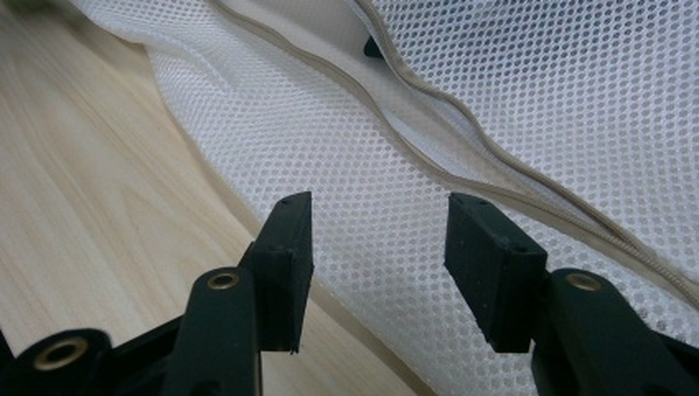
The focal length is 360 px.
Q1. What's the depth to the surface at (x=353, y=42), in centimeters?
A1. 20.4 cm

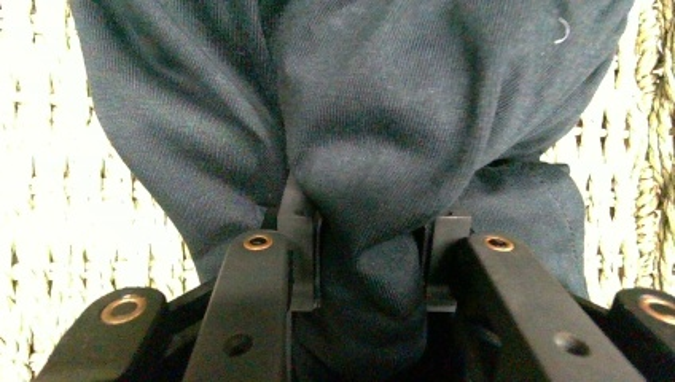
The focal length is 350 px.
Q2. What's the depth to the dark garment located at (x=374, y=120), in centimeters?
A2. 8.0 cm

